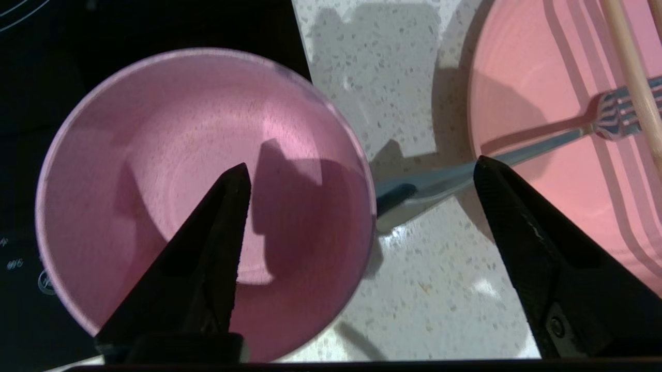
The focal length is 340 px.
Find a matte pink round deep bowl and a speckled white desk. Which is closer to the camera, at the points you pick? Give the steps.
Matte pink round deep bowl: at (170, 170), depth ≈ 16.7 cm
Speckled white desk: at (430, 289), depth ≈ 19.7 cm
Compare the depths: 16.7 < 19.7
Closer: matte pink round deep bowl
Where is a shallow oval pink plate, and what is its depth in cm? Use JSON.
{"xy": [543, 93], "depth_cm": 19.0}
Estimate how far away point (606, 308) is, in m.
0.069
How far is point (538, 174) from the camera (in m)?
0.192
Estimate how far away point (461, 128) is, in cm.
19.5
